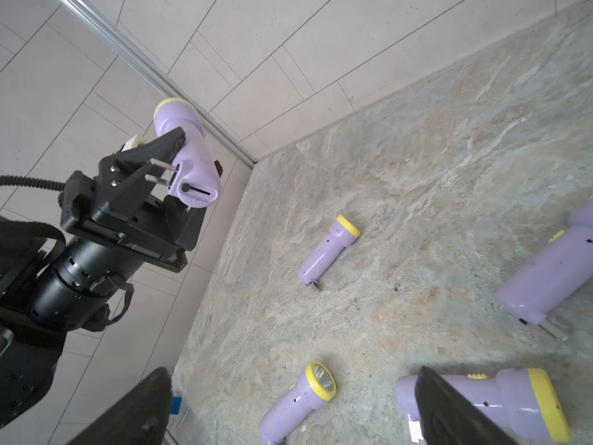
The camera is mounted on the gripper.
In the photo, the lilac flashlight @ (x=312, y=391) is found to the right of the gripper.
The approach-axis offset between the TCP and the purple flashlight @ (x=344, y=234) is 29.7 cm.
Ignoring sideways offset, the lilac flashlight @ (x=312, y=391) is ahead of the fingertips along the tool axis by 13.8 cm.
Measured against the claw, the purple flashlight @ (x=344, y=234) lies right.
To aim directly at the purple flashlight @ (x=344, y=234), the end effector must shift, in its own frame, down.
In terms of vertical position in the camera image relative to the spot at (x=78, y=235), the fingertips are further down.
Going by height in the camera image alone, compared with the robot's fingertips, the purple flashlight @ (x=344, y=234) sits higher.
